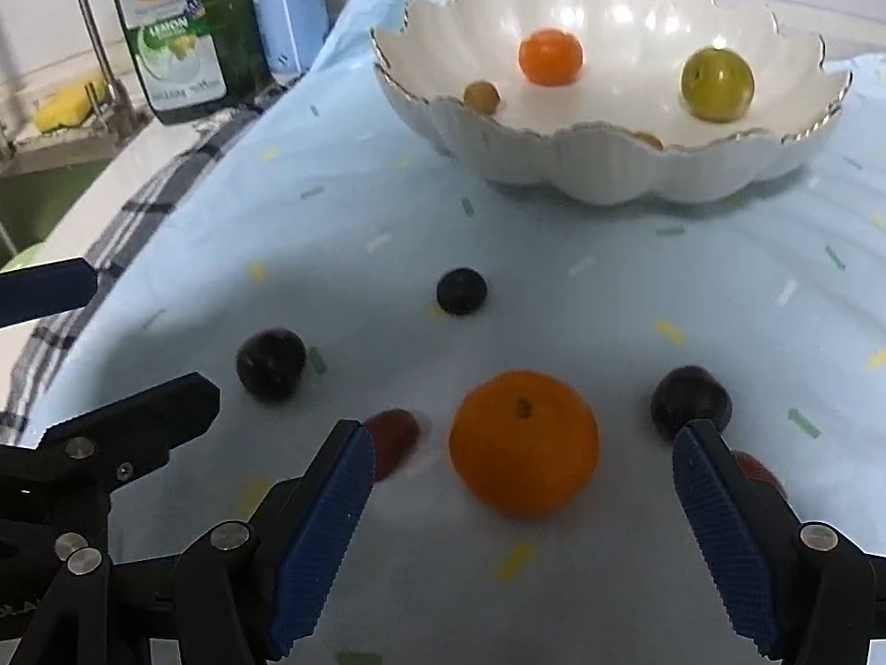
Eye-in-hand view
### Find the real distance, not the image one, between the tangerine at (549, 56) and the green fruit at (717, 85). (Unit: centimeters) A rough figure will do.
12 centimeters

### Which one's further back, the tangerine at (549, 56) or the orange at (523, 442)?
the tangerine

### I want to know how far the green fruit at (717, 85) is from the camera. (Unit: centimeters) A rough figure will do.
31 centimeters

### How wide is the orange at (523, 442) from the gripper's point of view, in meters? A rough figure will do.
0.05 meters

